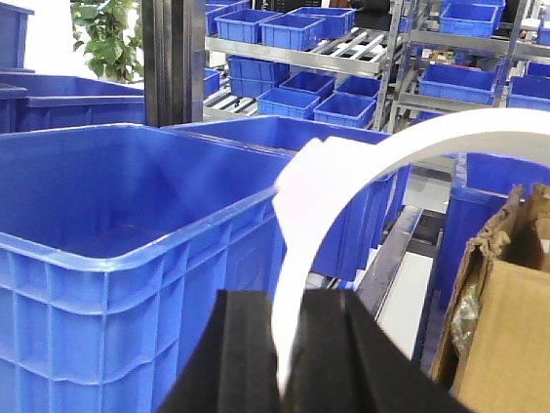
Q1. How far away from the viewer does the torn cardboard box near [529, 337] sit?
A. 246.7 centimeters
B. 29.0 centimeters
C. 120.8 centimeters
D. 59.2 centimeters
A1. B

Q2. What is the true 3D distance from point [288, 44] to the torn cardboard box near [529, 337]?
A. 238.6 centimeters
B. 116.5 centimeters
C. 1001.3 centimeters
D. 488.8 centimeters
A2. A

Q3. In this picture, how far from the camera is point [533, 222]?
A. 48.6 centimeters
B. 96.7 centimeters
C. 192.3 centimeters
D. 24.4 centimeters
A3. A

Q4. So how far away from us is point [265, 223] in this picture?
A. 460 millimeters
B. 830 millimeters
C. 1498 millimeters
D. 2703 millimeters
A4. A

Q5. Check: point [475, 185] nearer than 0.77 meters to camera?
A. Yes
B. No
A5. B

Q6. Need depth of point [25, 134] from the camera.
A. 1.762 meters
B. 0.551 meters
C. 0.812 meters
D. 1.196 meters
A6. B

